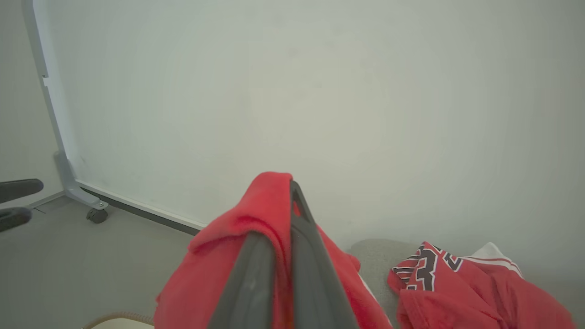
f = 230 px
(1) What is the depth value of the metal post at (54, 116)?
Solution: ~72.8 centimeters.
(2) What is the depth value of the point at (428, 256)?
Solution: ~31.2 centimeters.
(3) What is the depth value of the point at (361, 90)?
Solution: ~49.1 centimeters.
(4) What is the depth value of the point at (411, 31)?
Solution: ~42.1 centimeters.
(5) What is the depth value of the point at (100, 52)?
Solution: ~63.7 centimeters.
